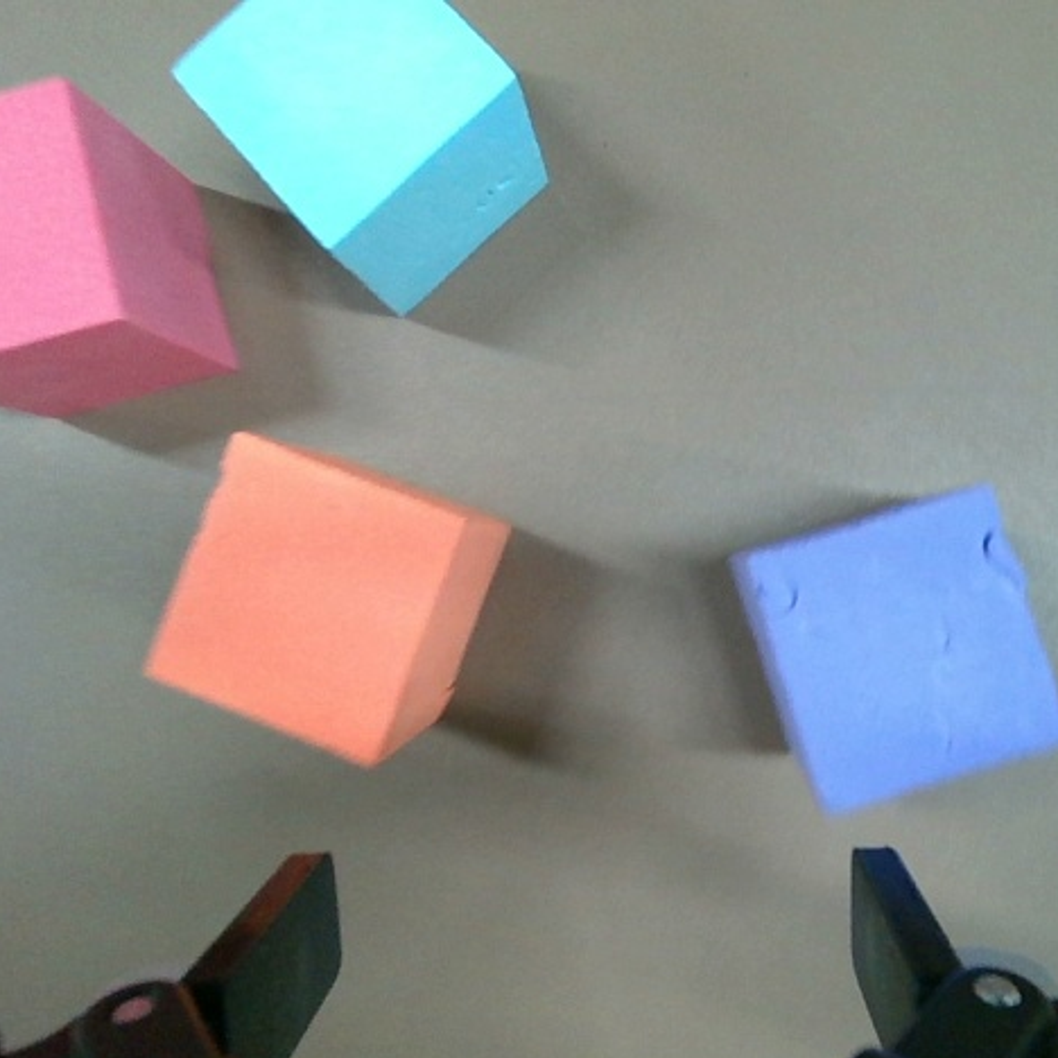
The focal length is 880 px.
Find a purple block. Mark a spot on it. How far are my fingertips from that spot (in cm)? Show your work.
Where the fingertips would meet: at (596, 864), depth ~ 16.4 cm
Purple block: at (903, 643), depth ~ 20.5 cm
Ahead = object depth - fingertip depth = 20.5 - 16.4 = 4.1 cm
Right of the fingertips ~ 6.9 cm
Down from the fingertips ~ -3.7 cm
Distance = sqrt(ahead**2 + right**2 + down**2) = sqrt(4.1**2 + 6.9**2 + (-3.7)**2) = 8.8 cm
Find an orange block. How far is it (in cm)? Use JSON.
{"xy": [328, 593], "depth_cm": 20.1}
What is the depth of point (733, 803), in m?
0.259
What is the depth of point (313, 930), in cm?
13.9
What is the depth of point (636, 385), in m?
0.263
